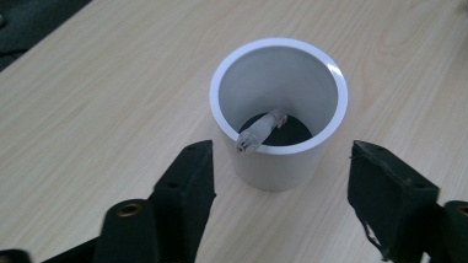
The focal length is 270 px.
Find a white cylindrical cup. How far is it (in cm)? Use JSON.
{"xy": [276, 74], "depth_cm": 20.4}
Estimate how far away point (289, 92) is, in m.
0.22
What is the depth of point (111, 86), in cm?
28.7
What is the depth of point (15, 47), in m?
1.09
